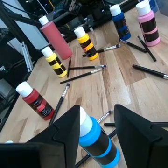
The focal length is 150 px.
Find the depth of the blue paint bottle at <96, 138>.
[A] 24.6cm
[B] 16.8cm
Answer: [B]
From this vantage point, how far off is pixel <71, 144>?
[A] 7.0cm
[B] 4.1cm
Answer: [A]
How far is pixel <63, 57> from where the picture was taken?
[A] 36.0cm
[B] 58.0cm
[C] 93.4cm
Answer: [B]
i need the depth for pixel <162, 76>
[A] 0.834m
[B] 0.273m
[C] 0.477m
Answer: [B]
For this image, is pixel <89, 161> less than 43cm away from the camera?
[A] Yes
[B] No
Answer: [A]
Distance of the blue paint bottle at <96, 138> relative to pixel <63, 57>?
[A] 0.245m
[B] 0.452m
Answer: [B]
